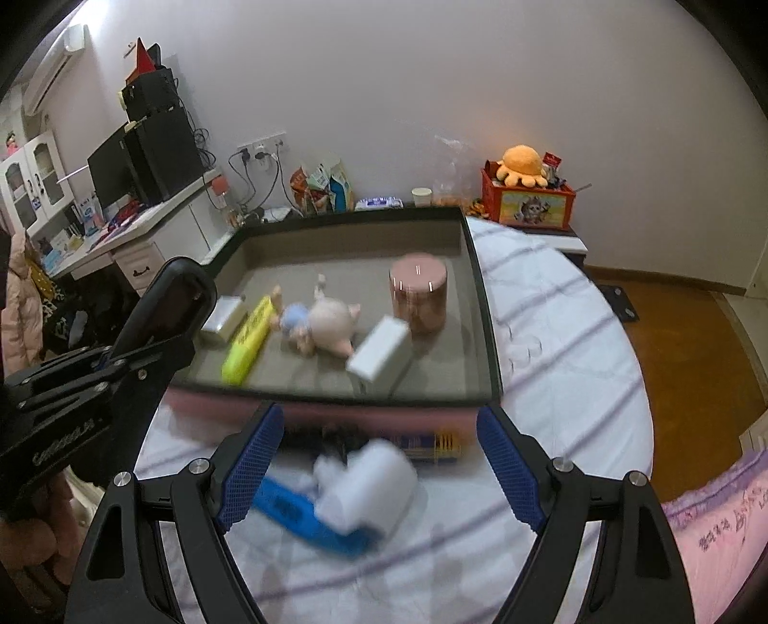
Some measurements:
Ranked by vertical place in the image, with rank 1 nearest the top edge, which of the blue handle or the pink jar has the higher-numbered rank? Answer: the blue handle
After applying np.flipud to the image, which would appear lower, the pig doll or the blue handle? Answer: the pig doll
If this photo were rotated a quarter turn clockwise, would the paper cup end up below or above the blue handle? Answer: below
If this were one lens of a stereo pair, which would show the smaller disparity between left and right images: the paper cup or the blue handle? Answer: the paper cup
A laser rangefinder at the camera fires one pulse that strikes both the paper cup and the white lint roller. Does the reflection off the paper cup come back later? Answer: yes
If the blue handle were moved to exactly where the pig doll is, would it look smaller in the photo? Answer: yes
